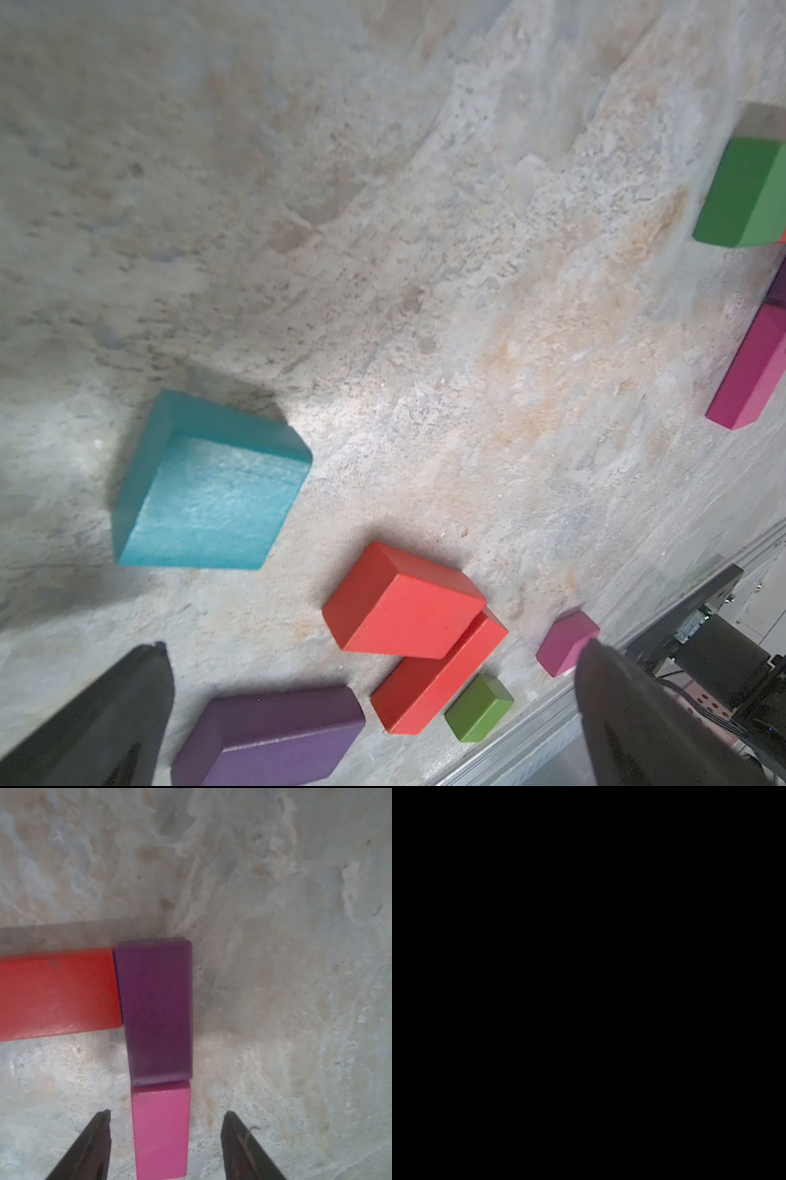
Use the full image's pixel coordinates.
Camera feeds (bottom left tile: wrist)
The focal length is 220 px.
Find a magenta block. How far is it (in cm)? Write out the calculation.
Pixel: (161, 1126)
Endpoints: (133, 1132), (189, 1129)
Apparent span = √((189 − 133)² + (1132 − 1129)²) = 56 px
Real span ≈ 2.8 cm
Depth = focal length × real span ÷ apparent span = 220 × 2.8 ÷ 56 = 11.0 cm
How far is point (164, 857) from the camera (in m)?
0.09
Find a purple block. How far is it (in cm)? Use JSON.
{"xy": [155, 1009], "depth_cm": 9.0}
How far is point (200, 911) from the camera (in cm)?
9.5
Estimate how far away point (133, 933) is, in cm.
9.5
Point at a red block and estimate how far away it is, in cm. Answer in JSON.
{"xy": [30, 997], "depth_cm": 8.3}
